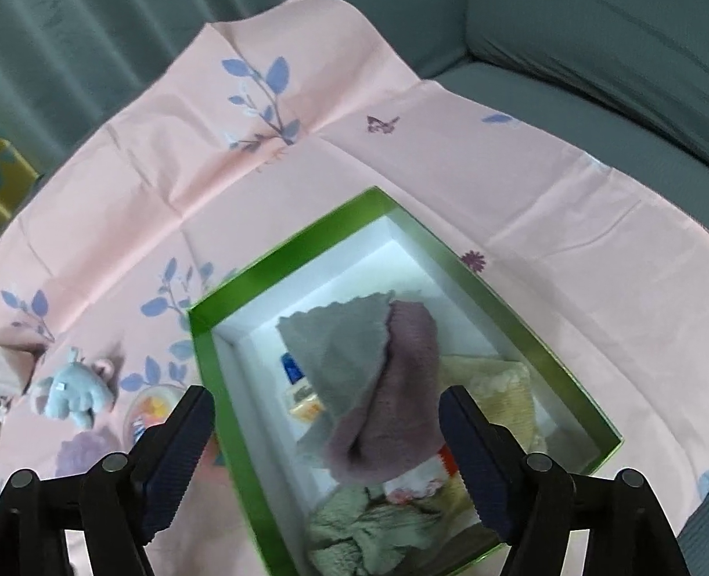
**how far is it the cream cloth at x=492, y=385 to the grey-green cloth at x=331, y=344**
0.101 m

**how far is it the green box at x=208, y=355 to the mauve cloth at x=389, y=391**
0.169 m

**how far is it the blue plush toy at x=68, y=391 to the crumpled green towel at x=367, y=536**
0.358 m

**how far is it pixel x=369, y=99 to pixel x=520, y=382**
0.515 m

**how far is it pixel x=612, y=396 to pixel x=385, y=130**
0.434 m

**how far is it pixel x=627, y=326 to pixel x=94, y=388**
0.547 m

